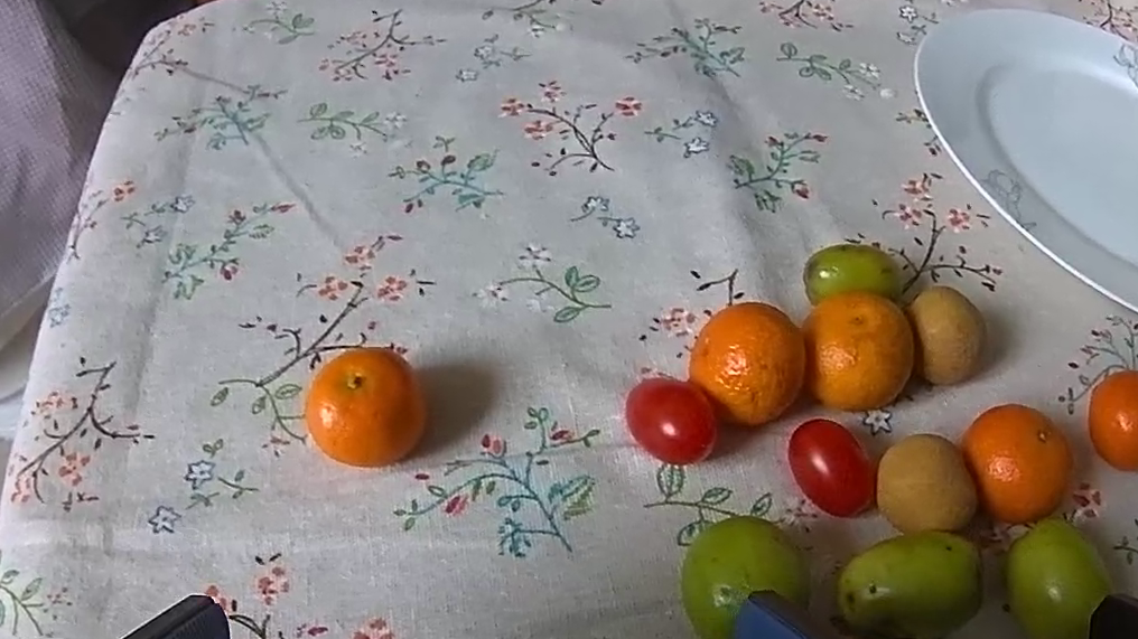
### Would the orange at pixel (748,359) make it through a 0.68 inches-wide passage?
No

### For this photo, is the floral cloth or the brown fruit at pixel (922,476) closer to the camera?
brown fruit

